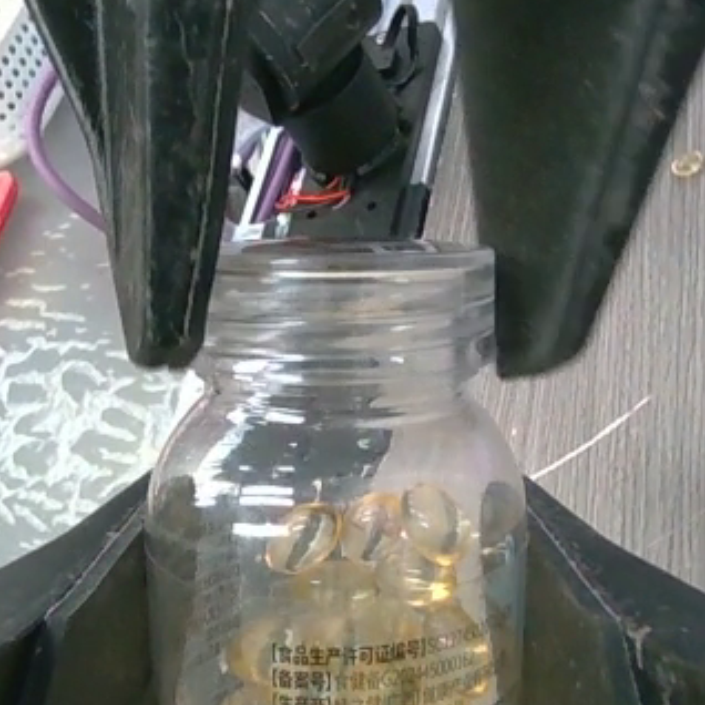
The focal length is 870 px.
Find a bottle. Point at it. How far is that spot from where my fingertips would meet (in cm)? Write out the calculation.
Where the fingertips would meet: pixel (339, 487), depth: about 14.9 cm
Bottle: pixel (335, 506), depth: about 9.7 cm
Ahead = object depth - fingertip depth = 9.7 - 14.9 = -5.2 cm
Right of the fingertips: about 0.0 cm
Down from the fingertips: about -0.4 cm
Total distance = sqrt(ahead^2 + right^2 + down^2) = sqrt((-5.2)^2 + 0.0^2 + (-0.4)^2) = 5.2 cm
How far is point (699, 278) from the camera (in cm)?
38.9
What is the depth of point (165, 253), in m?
0.086
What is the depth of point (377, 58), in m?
0.544
